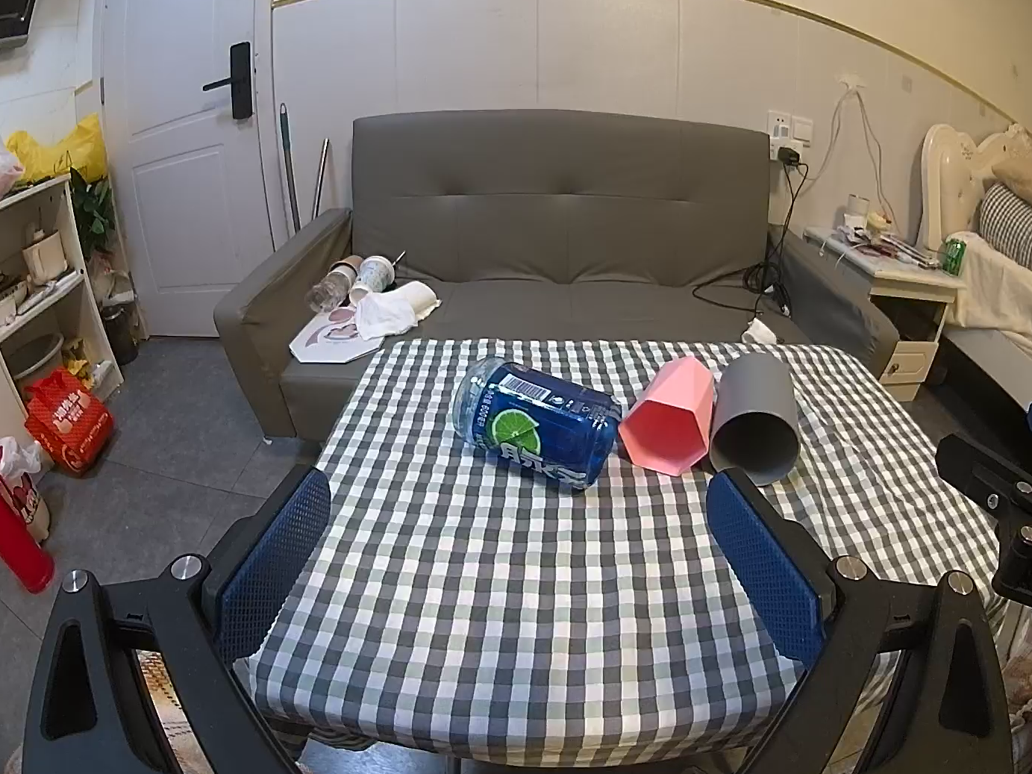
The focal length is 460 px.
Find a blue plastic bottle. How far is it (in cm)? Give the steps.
Position in the image: (544, 422)
Edges: (517, 460), (551, 375)
Size in the image = √((551 - 517)² + (460 - 375)²) = 92 px
Real size ≈ 6.4 cm
Depth = focal length · real size / size in the image = 460 · 6.4 / 92 = 32.0 cm
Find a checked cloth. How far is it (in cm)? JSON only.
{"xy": [474, 607], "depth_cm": 23.0}
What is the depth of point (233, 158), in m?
1.202
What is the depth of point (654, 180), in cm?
111.1
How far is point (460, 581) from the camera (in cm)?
24.6
